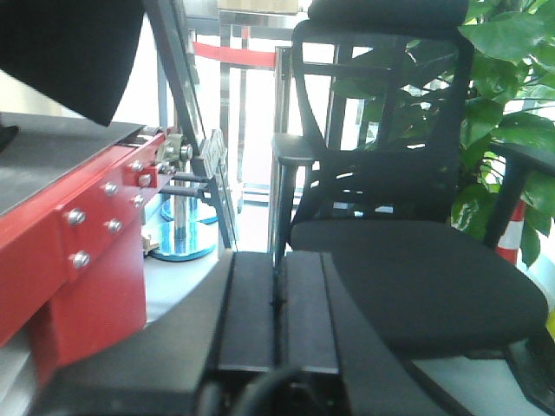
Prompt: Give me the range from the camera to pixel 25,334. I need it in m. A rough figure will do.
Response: 0.46

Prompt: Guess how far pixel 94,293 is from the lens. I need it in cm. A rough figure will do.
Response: 56

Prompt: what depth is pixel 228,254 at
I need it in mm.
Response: 111

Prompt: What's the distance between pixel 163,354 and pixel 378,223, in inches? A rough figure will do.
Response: 44

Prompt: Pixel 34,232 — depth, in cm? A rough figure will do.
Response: 40

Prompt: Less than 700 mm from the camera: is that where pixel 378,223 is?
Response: No

